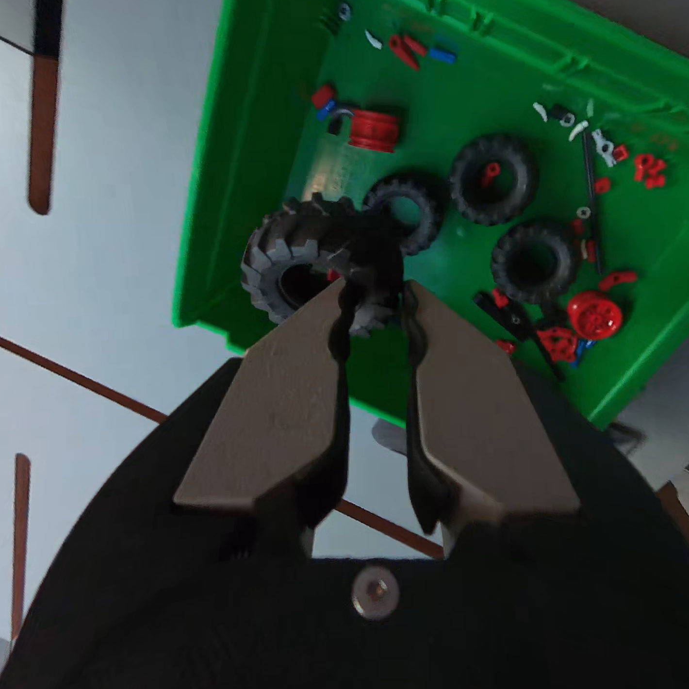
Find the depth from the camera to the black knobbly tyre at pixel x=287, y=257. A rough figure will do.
I'd estimate 0.13 metres.

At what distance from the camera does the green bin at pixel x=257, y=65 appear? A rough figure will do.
Looks like 0.19 metres.

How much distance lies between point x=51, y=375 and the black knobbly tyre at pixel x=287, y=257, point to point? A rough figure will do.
About 0.42 metres, straight-line.

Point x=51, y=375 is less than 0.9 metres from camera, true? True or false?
True

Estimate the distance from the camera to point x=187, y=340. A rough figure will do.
About 0.38 metres.

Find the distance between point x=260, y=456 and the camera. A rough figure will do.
It's 0.07 metres away.

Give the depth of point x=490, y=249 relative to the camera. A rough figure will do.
Approximately 0.27 metres.

